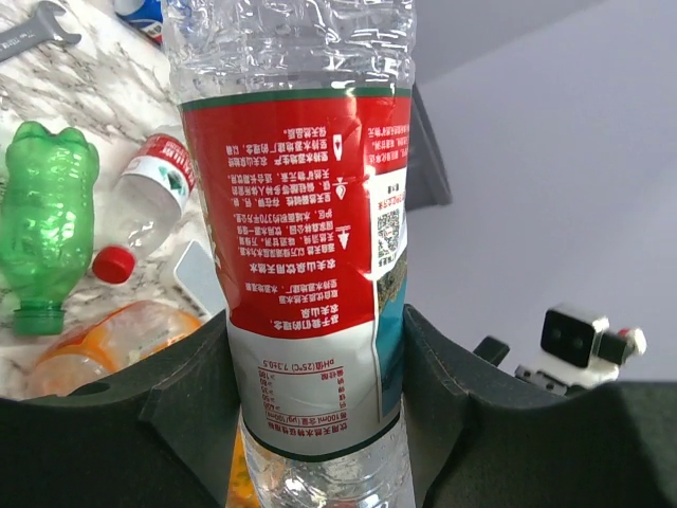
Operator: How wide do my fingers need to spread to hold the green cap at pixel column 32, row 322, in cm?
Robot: About 1.9 centimeters.
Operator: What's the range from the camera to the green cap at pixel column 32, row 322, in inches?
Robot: About 11.6 inches.
